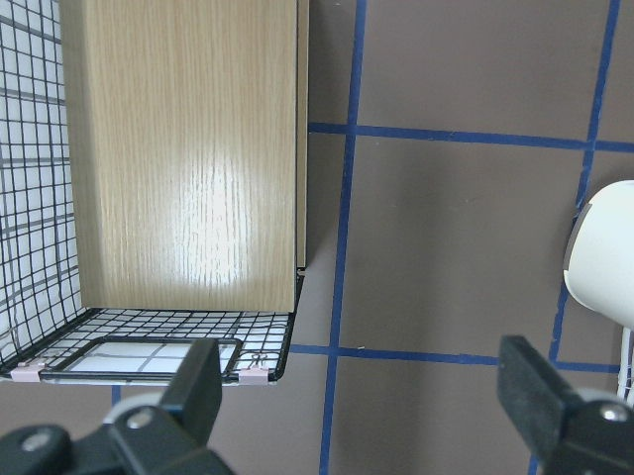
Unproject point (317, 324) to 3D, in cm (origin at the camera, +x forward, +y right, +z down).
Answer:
(49.3, -0.4, 9.4)

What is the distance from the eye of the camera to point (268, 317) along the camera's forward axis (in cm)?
42.7

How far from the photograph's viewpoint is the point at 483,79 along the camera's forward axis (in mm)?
465

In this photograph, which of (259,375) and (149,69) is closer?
(259,375)

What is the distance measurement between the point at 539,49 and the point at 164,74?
14.29 inches

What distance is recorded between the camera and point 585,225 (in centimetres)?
46.2

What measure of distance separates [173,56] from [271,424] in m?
0.39

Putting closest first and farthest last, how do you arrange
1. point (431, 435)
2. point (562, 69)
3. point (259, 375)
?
point (259, 375)
point (562, 69)
point (431, 435)

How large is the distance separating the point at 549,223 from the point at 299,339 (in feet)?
0.95

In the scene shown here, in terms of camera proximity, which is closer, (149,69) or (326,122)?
(149,69)

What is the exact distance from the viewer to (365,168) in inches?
18.66

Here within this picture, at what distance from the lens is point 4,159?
0.36 metres

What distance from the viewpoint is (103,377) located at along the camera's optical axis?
32.8cm

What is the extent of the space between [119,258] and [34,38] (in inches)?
7.77

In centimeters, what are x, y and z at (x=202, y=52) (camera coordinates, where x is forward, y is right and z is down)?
(37.9, -9.8, -15.2)

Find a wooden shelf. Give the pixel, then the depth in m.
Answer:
(187, 148), 0.389 m

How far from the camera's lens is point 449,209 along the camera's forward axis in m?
0.48

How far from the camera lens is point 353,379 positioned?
50.1cm
